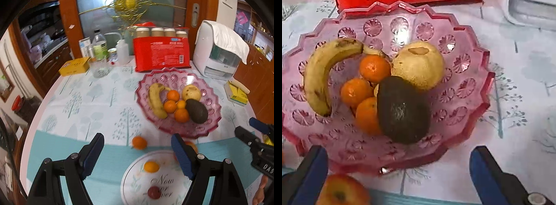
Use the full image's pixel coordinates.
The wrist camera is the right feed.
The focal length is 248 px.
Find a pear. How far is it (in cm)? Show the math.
Pixel: (420, 64)
Edge pixels: (398, 53), (442, 76)
Apparent size = √((442 - 398)² + (76 - 53)²) = 50 px
Real size ≈ 6.1 cm
Distance = focal length · real size / apparent size = 248 · 6.1 / 50 = 30.3 cm
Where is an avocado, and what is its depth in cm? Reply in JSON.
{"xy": [403, 110], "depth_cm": 24.8}
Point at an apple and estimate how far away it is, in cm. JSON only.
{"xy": [341, 204], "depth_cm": 20.8}
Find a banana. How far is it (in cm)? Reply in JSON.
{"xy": [321, 72], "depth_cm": 31.4}
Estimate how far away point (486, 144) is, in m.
0.292
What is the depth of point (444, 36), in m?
0.356
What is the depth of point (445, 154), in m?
0.289
